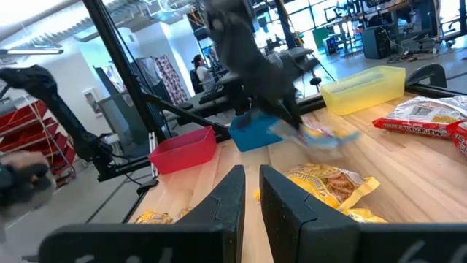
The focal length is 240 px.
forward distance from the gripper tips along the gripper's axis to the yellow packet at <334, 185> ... 17.8 cm
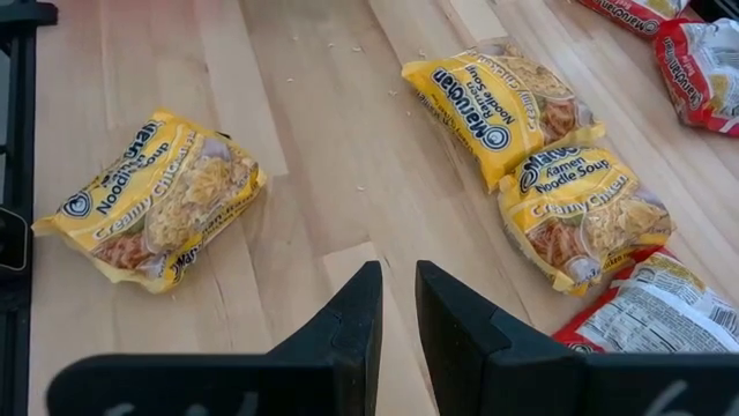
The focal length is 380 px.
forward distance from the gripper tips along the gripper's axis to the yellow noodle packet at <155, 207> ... 14.3 cm
